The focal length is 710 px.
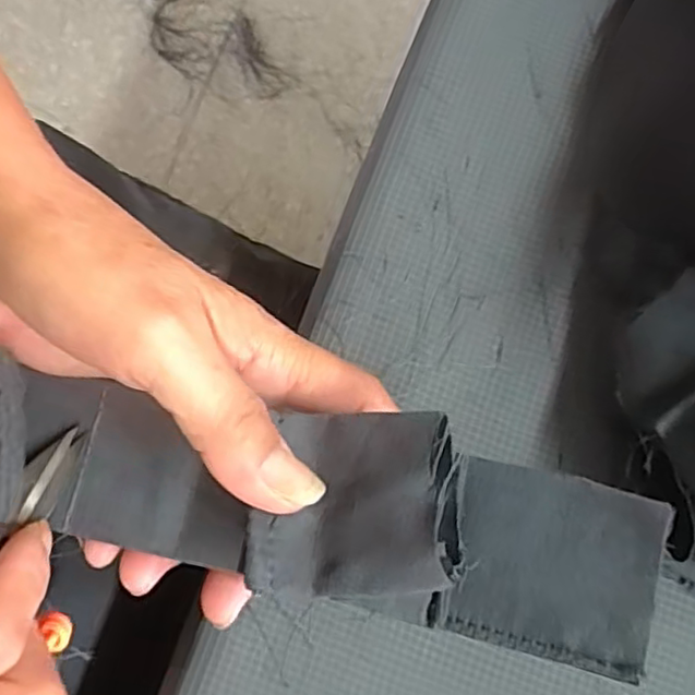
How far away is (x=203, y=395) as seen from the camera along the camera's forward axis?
6.34 inches

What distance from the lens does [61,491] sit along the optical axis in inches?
8.03

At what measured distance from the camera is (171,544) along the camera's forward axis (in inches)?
7.78

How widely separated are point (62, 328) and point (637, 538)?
0.143m

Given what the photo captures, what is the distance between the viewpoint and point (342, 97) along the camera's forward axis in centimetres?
119.2

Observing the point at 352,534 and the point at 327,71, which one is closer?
the point at 352,534

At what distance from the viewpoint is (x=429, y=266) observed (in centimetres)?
28.9

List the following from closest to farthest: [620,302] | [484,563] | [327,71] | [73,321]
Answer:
1. [73,321]
2. [484,563]
3. [620,302]
4. [327,71]

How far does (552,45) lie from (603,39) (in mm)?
26

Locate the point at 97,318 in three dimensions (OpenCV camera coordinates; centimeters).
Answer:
(-5.5, -0.6, 15.6)

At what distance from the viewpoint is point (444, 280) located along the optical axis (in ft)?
0.948

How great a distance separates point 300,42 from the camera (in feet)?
3.994

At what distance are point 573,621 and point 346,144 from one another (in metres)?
1.105

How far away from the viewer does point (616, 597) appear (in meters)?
0.169

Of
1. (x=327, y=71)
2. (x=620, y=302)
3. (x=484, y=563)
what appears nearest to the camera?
(x=484, y=563)

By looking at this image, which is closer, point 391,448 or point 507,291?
point 391,448

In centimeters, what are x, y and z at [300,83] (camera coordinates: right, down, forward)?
(-8.0, -44.7, 119.5)

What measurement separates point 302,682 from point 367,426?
0.135 metres

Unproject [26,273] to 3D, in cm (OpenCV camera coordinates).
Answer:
(-7.3, -1.7, 15.9)

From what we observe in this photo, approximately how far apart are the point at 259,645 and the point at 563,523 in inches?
5.34

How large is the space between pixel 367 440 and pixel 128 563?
0.270 feet

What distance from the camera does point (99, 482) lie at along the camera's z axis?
0.673ft

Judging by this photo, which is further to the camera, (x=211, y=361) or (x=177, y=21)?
(x=177, y=21)
